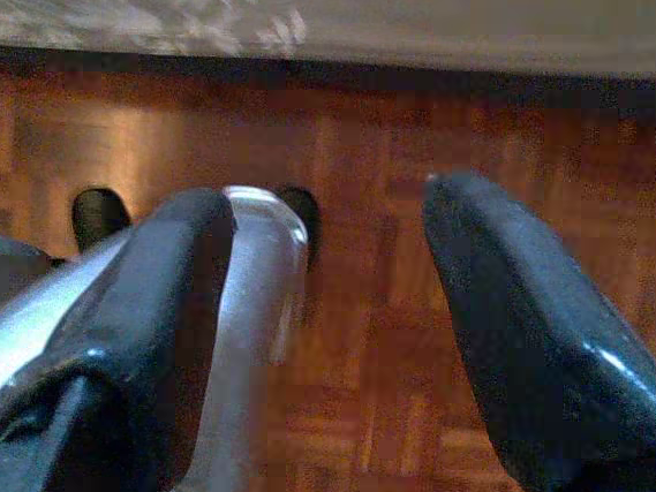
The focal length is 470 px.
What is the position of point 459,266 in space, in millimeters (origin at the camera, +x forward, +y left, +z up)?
(83, -24, -4)

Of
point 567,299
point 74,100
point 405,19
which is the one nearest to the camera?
point 567,299

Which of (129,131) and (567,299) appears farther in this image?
(129,131)

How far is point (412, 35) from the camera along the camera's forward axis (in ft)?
1.208

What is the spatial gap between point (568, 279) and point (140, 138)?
66.1cm

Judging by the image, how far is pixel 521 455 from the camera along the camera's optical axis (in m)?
0.067

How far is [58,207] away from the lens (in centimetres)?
64.4

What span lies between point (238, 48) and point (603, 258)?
57.7 centimetres

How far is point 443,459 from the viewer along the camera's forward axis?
717 millimetres

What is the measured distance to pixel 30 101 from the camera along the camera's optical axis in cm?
62.0

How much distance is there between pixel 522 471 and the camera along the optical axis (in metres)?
0.068

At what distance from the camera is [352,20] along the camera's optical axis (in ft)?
1.170

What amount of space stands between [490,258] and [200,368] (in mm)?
48

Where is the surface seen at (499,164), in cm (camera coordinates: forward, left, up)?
(64.1, -23.9, 11.5)

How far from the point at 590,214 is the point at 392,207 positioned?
0.283 m

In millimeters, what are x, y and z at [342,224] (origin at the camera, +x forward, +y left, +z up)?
(655, -20, 31)

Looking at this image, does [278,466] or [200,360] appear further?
[278,466]

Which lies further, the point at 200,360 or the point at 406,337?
the point at 406,337

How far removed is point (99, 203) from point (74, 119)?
13.0 centimetres

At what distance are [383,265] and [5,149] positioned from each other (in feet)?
1.837

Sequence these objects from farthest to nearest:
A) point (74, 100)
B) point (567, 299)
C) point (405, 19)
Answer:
point (74, 100), point (405, 19), point (567, 299)

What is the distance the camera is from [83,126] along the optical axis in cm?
62.9

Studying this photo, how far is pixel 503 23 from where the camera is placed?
1.105ft
